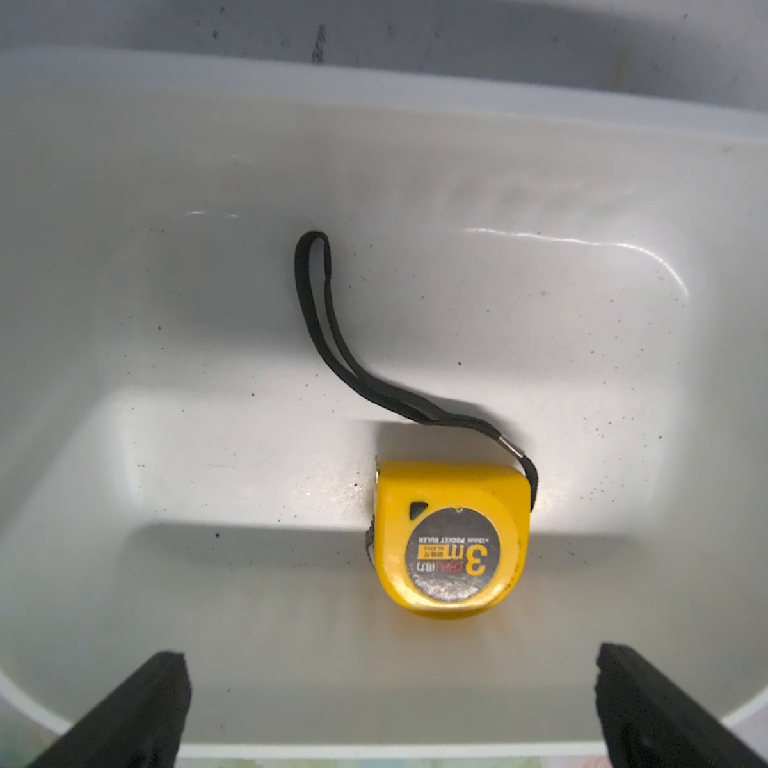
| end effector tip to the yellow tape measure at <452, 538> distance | 6.6 cm |
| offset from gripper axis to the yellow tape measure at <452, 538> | 2.3 cm right; 2.1 cm down |
